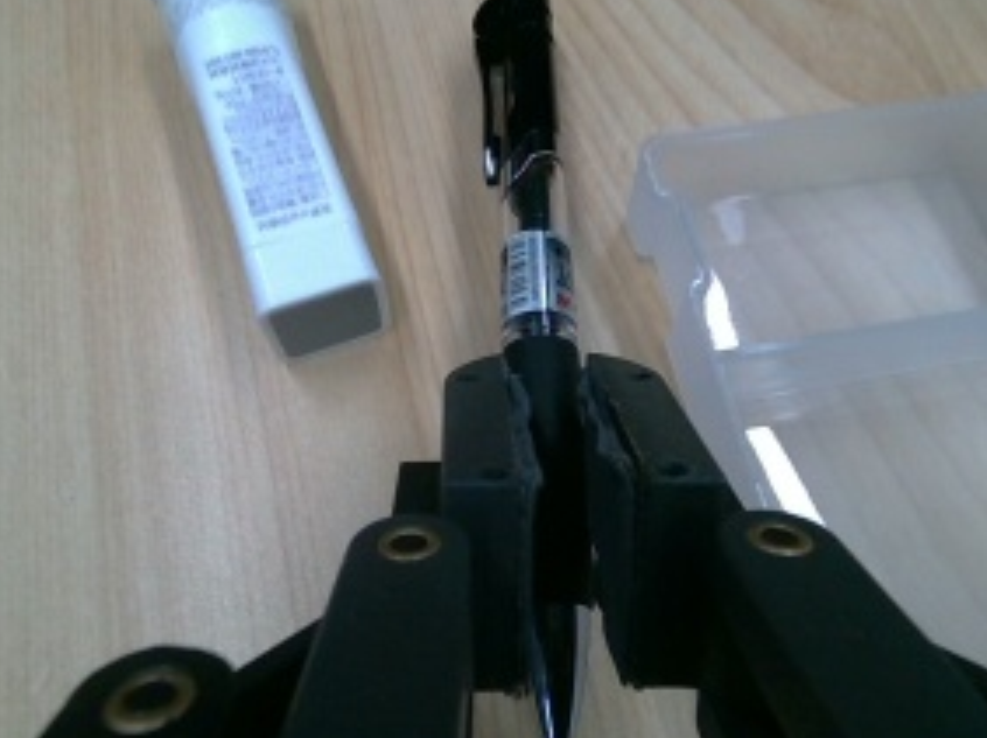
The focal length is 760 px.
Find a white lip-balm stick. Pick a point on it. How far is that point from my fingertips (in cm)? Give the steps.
Where the fingertips would meet: pixel (542, 407), depth ≈ 11.2 cm
White lip-balm stick: pixel (264, 138), depth ≈ 12.7 cm
Ahead = object depth - fingertip depth = 12.7 - 11.2 = 1.5 cm
Right of the fingertips ≈ -4.5 cm
Down from the fingertips ≈ -4.4 cm
Total distance = √(ahead² + right² + down²) = √(1.5² + (-4.5)² + (-4.4)²) = 6.5 cm
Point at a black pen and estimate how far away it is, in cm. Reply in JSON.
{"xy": [530, 239], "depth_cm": 11.7}
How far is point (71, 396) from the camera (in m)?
0.129
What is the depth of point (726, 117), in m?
0.158
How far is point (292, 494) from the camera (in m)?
0.122
